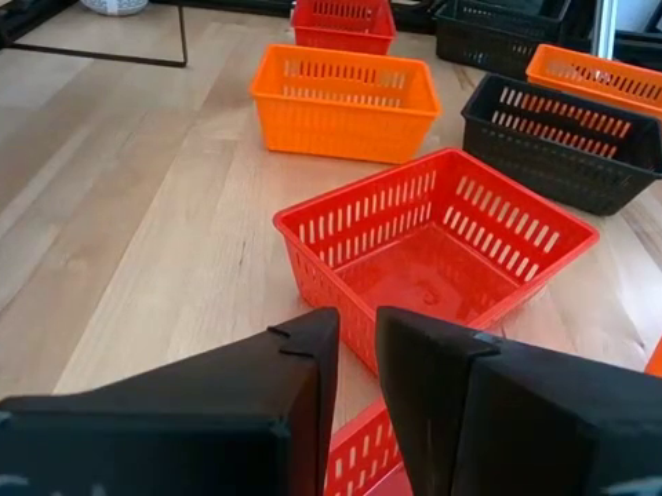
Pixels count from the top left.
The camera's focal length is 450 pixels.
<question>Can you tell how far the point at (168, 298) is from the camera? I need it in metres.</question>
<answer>0.273 m</answer>
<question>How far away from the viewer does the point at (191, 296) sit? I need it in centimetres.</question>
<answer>27.5 cm</answer>
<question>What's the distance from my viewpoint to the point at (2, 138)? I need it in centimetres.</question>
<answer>40.0 cm</answer>
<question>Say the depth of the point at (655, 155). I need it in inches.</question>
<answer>15.2 in</answer>
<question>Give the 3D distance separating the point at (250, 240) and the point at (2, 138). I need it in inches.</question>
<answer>10.9 in</answer>
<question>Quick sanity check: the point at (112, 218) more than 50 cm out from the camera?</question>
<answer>No</answer>
